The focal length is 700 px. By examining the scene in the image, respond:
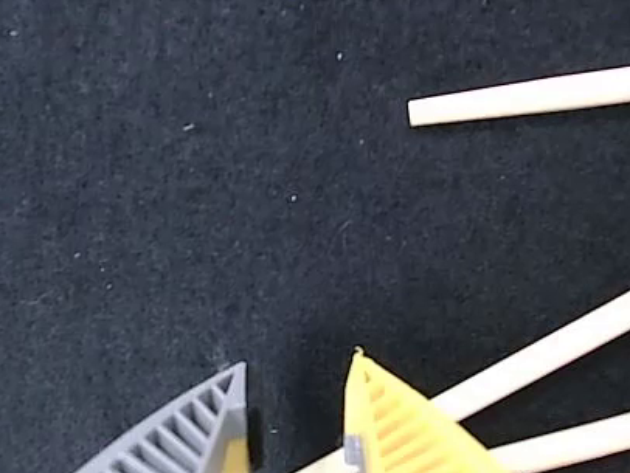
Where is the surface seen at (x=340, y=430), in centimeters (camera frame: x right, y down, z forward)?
(0.5, 3.6, 13.0)

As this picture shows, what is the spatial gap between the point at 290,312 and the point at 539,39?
66mm

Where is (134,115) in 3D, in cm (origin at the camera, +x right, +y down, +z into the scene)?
(-3.5, -2.4, 13.9)

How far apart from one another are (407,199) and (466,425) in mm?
42

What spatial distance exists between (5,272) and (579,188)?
11.1 cm

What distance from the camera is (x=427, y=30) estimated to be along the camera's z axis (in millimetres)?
132

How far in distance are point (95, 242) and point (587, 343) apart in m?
0.093

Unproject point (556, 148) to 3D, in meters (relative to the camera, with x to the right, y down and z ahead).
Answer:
(0.043, -0.016, 0.128)

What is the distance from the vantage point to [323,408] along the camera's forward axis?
0.428 feet

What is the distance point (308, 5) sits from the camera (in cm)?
13.5

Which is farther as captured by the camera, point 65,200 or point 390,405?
point 65,200

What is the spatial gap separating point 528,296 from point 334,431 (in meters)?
0.043

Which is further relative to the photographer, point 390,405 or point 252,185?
point 252,185

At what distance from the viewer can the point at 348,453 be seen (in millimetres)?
113

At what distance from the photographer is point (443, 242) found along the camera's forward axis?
0.129m

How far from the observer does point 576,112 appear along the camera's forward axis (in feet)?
0.418

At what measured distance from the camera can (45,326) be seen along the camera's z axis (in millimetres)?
139

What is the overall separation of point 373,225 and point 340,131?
19 mm

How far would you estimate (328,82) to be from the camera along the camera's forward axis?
13.4 cm

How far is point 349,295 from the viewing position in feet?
0.430
